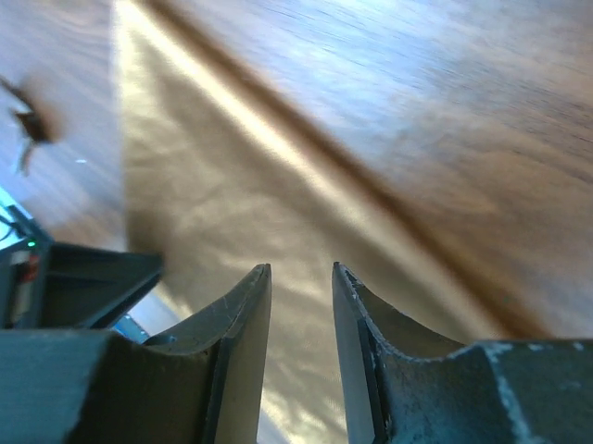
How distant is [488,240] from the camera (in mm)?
122

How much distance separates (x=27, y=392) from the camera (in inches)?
1.21

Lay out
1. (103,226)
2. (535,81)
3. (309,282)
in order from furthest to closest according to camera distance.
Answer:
1. (103,226)
2. (309,282)
3. (535,81)

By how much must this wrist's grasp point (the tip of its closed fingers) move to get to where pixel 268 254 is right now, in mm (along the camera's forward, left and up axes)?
(54, 18, 3)

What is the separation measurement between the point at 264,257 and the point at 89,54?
0.554 feet

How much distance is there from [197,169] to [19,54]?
0.707 feet

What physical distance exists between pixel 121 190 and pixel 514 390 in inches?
11.99

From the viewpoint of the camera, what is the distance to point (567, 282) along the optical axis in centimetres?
11.2

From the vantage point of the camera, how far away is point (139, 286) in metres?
0.285

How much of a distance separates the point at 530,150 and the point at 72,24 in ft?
0.851

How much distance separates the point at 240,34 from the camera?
0.480 feet

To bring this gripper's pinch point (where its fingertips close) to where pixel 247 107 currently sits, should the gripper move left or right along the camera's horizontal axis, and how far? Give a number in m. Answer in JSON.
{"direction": "left", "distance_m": 0.024}

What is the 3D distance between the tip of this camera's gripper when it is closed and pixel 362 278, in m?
0.034

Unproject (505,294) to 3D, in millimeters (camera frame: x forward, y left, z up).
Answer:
(127, -71, -24)

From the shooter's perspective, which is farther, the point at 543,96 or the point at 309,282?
the point at 309,282

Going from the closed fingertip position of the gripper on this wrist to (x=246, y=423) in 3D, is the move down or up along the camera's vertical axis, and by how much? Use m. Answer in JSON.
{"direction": "down", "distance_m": 0.030}

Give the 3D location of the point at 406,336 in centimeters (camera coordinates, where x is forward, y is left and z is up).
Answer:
(7.6, -2.1, -2.3)

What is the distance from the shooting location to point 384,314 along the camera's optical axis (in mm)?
91

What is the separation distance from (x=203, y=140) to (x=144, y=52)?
56mm

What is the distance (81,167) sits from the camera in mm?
324

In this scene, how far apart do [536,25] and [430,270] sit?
86 millimetres

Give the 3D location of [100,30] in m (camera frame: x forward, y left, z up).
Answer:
(0.206, 0.116, 0.113)

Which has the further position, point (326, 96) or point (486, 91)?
point (326, 96)

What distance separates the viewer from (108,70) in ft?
0.722

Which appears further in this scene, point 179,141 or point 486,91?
point 179,141

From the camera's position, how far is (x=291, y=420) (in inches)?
11.59

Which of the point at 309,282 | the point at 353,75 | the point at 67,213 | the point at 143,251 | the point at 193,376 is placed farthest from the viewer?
the point at 67,213
